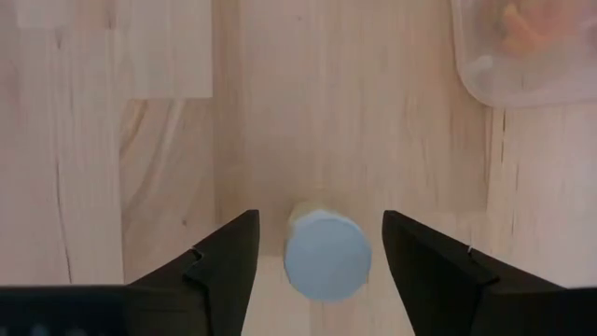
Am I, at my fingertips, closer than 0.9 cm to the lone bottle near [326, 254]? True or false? False.
